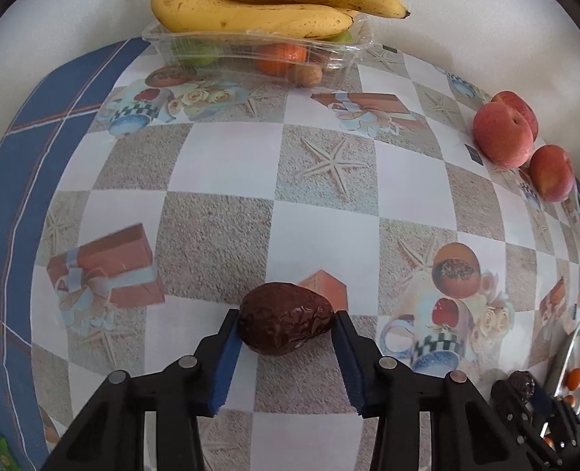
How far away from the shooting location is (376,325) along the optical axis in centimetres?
12.9

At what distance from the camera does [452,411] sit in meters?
0.047

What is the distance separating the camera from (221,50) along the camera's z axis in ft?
0.496

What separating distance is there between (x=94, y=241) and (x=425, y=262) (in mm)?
217

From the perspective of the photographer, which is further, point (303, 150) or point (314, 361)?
point (303, 150)

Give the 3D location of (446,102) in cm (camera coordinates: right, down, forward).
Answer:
(18.0, -15.6, 21.0)

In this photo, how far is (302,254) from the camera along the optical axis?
136 mm

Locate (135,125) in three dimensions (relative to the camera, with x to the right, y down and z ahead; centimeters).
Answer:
(-12.3, -9.1, 15.4)

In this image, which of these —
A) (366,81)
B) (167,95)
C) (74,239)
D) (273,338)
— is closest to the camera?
(273,338)

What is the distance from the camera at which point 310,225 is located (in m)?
0.141

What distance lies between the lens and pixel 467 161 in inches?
6.94

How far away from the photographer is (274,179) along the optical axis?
0.146 m

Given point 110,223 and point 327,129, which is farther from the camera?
point 327,129

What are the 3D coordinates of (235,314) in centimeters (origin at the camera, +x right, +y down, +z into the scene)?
(-2.5, 3.6, 10.6)

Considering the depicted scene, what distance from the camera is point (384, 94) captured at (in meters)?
0.193

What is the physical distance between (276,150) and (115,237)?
0.117 meters

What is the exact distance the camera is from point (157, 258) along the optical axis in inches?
4.93

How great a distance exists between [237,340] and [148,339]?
0.060 meters

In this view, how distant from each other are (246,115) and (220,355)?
0.156 m

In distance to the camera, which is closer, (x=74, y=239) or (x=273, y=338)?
(x=273, y=338)

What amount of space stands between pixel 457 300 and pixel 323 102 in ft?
0.590

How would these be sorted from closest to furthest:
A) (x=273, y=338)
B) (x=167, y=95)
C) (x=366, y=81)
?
(x=273, y=338) → (x=167, y=95) → (x=366, y=81)

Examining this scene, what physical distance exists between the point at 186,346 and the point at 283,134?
14.6 cm
